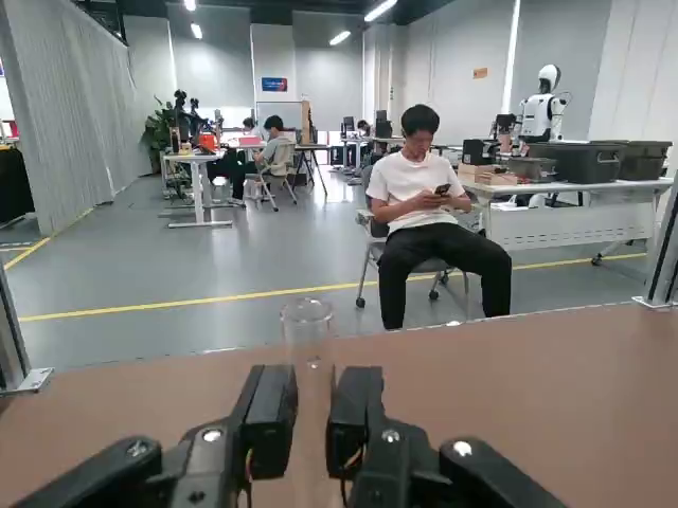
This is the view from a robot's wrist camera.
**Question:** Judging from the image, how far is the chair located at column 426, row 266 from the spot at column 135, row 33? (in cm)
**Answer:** 610.4 cm

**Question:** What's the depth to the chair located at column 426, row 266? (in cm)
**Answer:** Estimated at 200.3 cm.

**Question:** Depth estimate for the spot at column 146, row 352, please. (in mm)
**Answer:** Roughly 2091 mm from the viewpoint.

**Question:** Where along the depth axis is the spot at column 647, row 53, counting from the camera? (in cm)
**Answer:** It's roughly 377.0 cm from the lens.

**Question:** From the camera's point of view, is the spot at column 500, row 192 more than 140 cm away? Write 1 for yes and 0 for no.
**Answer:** 1

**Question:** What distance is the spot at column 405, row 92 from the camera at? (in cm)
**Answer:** About 661.1 cm.

